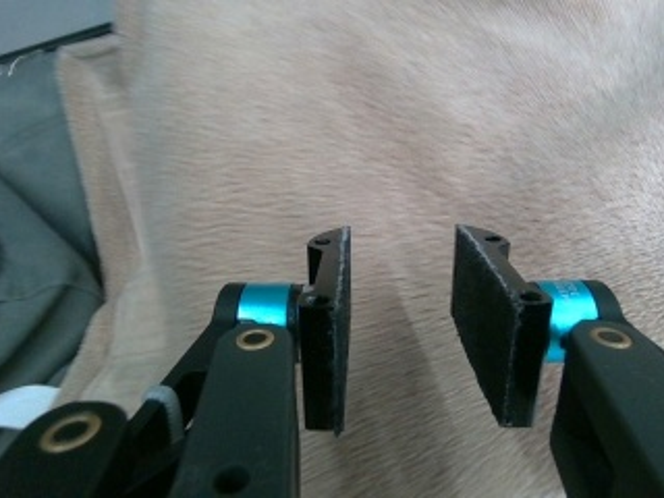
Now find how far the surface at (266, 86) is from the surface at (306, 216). 6.9 centimetres
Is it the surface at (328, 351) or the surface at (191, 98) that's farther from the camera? the surface at (191, 98)
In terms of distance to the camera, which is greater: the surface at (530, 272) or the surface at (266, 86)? the surface at (266, 86)
